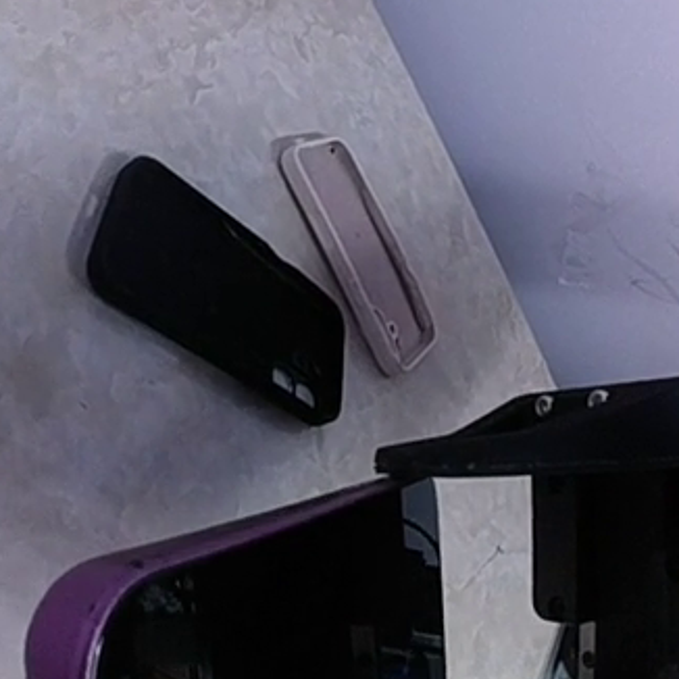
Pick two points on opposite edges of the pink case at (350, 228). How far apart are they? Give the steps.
Actual span ≈ 15.9 cm
Endpoints: (304, 136), (418, 363)
Apparent span = √((418 - 304)² + (363 - 136)²) = 254 px
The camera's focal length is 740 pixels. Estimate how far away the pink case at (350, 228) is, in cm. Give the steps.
Distance = focal length · actual span / apparent span = 740 · 15.9 / 254 = 46.3 cm
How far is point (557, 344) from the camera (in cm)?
77.6
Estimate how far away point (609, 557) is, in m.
0.202
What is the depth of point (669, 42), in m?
0.613
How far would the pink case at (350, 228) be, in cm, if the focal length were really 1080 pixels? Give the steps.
Distance = focal length · actual span / apparent span = 1080 · 15.9 / 254 = 67.6 cm
